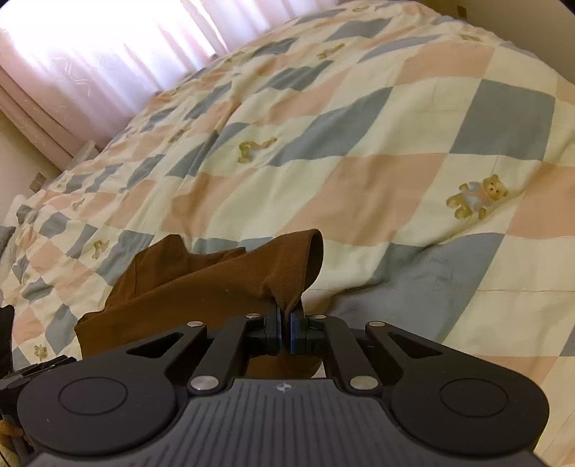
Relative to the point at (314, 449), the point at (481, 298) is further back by 16.0 cm.
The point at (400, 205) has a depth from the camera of 28.4 cm.
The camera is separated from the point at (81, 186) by 81.9 cm.
